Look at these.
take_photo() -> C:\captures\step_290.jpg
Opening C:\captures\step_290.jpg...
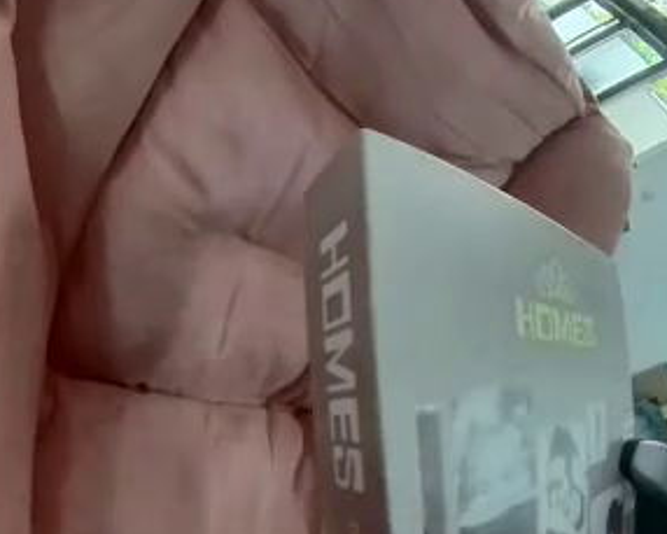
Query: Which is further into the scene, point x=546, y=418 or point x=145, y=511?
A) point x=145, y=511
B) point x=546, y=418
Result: A)
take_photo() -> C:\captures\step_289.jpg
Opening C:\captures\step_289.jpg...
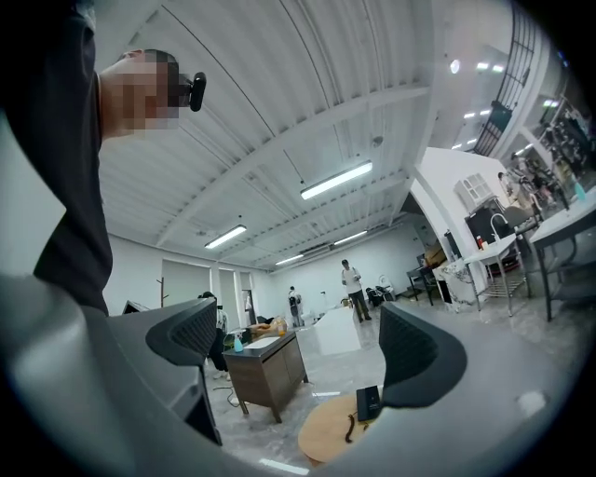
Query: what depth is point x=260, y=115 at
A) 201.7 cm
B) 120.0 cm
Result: B)
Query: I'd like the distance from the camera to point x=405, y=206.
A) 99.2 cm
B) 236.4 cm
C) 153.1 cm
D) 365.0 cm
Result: D)
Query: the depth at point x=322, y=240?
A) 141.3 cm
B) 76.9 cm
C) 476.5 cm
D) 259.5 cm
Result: C)
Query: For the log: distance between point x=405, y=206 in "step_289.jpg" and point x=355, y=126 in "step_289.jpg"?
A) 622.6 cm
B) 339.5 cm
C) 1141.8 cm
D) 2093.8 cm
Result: B)
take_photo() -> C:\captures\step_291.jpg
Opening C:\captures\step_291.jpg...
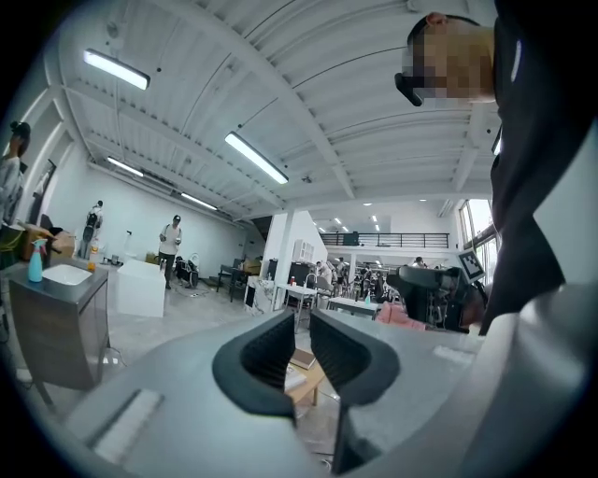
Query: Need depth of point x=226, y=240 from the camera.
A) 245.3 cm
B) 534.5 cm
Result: B)
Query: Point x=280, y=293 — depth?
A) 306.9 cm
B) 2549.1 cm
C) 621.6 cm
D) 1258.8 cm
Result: A)
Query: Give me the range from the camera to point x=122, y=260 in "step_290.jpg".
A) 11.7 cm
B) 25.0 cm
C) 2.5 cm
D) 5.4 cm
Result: B)
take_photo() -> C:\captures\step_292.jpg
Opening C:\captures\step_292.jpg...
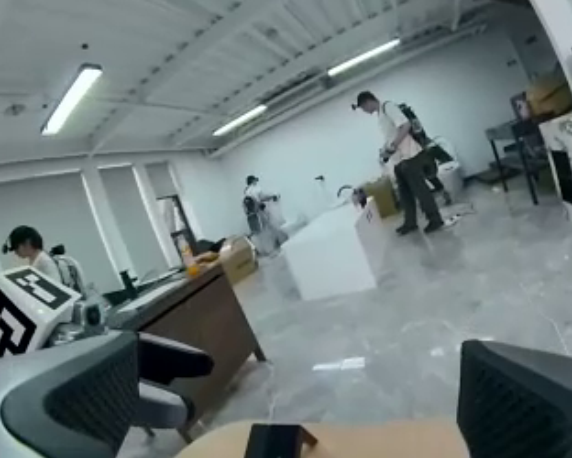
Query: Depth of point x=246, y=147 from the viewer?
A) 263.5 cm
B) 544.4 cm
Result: B)
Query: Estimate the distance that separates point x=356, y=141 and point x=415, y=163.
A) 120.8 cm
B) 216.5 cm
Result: B)
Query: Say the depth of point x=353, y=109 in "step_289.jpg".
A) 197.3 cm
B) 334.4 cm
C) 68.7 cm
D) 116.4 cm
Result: D)
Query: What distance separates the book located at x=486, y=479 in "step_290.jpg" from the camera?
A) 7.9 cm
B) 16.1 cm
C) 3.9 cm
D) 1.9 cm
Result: A)
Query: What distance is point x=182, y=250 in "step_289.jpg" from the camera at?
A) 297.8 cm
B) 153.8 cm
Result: A)
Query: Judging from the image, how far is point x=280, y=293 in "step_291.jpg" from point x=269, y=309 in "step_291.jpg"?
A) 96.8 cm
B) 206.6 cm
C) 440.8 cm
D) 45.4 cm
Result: D)
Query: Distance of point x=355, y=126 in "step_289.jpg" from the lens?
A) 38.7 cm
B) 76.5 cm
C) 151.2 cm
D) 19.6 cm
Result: C)
